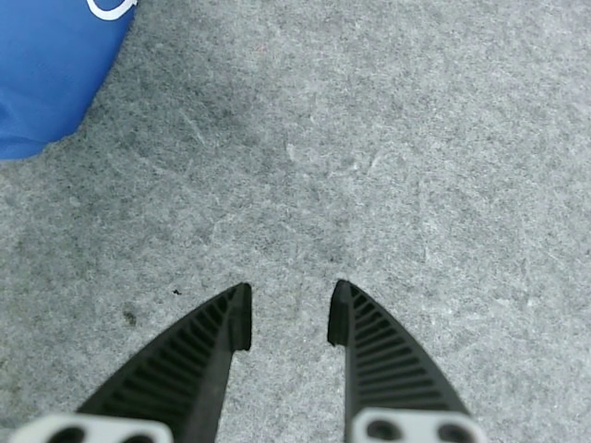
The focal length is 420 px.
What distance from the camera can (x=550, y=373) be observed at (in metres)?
0.244

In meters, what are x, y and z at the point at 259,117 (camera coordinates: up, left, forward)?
(0.060, 0.025, 0.240)

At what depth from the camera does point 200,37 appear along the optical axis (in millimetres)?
241

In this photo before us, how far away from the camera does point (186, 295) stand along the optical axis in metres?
0.222

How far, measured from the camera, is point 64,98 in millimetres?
196

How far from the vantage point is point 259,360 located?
0.223 metres

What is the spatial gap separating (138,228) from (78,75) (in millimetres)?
79

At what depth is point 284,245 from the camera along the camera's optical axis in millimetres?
232

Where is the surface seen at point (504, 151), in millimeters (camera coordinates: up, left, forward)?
(43, -125, 258)

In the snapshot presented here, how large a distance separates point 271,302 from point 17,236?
136 mm

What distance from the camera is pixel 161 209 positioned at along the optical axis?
0.742 ft

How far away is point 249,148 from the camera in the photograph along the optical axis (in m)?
0.237

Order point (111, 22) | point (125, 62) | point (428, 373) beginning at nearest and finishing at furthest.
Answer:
point (428, 373) → point (111, 22) → point (125, 62)

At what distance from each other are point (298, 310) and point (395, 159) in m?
0.105

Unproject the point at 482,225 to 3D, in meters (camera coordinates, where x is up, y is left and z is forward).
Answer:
(-0.002, -0.108, 0.249)

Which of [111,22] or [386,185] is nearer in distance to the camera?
[111,22]

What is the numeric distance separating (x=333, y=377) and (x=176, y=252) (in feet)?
0.358

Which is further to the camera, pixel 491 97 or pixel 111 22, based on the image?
pixel 491 97

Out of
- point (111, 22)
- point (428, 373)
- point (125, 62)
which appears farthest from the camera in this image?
point (125, 62)

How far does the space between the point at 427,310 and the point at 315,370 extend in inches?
2.83

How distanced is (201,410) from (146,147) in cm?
17.4

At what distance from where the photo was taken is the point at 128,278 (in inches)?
8.65
